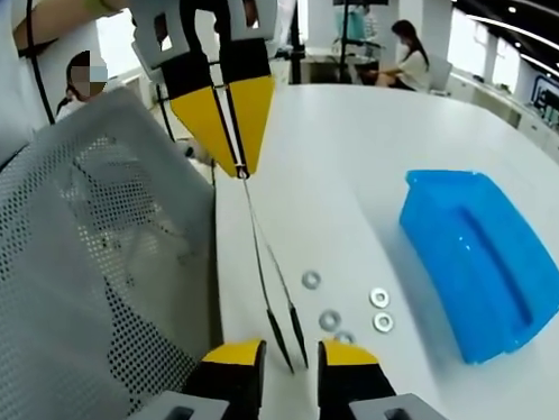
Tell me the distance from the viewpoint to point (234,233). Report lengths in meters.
0.211 meters
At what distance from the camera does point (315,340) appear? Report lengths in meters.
0.136 meters
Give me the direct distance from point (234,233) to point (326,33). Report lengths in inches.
175.3 inches
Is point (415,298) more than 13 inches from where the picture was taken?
No
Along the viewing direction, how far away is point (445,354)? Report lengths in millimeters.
114 millimeters
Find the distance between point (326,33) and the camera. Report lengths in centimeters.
325.3 centimeters
